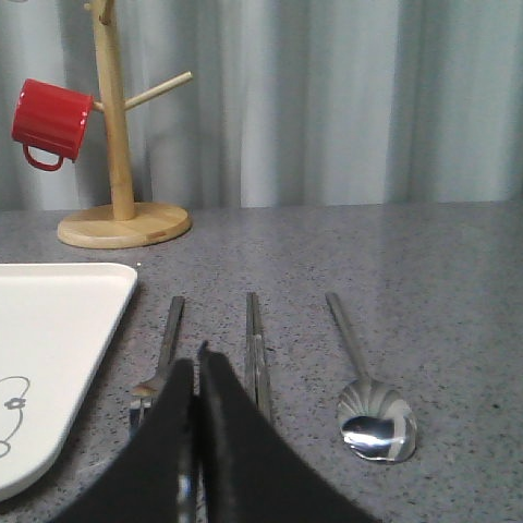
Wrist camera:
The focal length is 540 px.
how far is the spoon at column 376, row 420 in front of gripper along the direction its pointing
Still 12.2 centimetres.
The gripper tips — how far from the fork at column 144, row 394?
17.3 centimetres away.
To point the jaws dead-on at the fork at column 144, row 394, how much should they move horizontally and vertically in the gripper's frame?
Move 2.8 centimetres to the left and 9.9 centimetres down.
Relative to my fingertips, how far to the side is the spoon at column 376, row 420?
It's 8.7 centimetres to the right.
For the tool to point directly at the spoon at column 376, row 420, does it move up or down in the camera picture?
Should be down.
